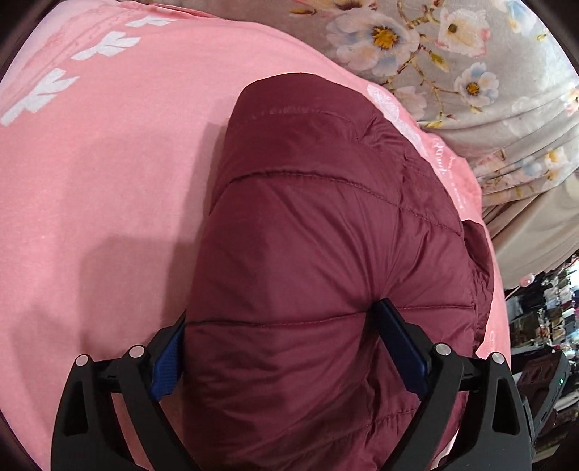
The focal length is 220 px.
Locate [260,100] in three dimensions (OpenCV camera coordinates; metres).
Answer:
(-0.020, -0.094, 0.126)

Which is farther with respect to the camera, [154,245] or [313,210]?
[154,245]

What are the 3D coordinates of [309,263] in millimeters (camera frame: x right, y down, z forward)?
(7, 8, 86)

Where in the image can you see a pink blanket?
(101, 174)

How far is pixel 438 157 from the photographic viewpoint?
530 mm

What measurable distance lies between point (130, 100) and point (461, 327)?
0.34 m

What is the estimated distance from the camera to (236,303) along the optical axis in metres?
0.08

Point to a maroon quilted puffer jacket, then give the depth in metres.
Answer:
[311,232], 0.089 metres

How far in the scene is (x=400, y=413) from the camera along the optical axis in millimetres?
89

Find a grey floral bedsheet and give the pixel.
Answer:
[452,54]

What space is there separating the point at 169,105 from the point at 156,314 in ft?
0.61

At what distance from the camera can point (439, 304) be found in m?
0.12

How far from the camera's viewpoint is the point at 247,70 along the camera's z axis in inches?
9.60

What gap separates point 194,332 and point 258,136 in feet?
0.34

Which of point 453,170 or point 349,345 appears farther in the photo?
point 453,170

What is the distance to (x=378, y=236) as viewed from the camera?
0.340ft

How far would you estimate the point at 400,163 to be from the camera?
139mm

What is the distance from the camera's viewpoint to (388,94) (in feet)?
1.51

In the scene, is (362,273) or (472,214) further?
(472,214)

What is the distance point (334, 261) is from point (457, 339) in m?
0.12
